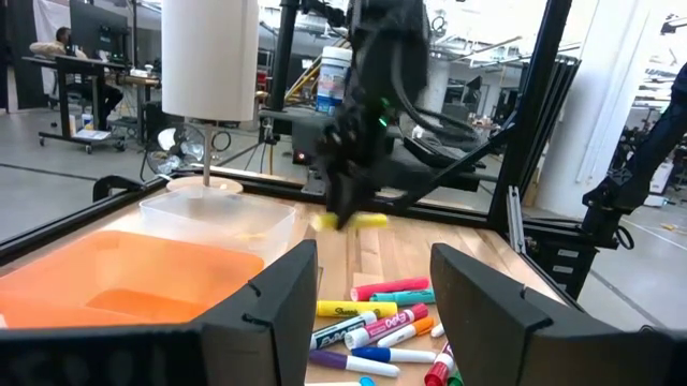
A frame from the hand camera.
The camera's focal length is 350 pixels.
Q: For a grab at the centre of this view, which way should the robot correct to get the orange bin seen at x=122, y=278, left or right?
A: left
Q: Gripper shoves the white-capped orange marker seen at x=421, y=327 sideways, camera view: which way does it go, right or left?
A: right
